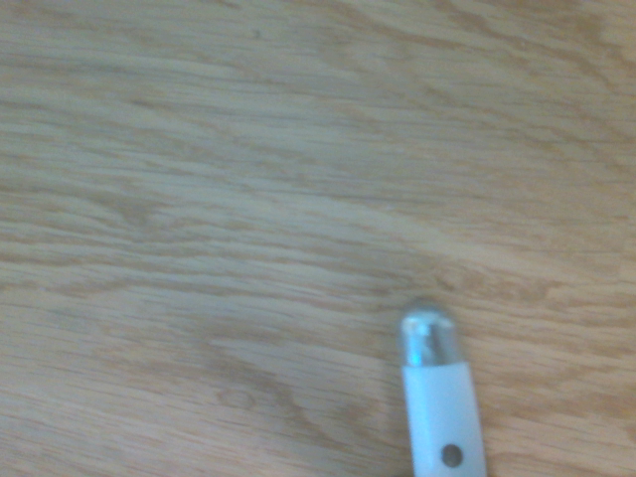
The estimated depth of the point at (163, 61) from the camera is 155 millimeters.
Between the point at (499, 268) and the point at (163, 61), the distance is 100 millimeters.
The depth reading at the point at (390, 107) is 153 millimeters.
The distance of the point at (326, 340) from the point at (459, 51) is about 80 millimeters.
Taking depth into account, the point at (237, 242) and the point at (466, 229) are 58 millimeters apart.
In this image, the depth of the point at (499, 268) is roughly 150 millimeters.
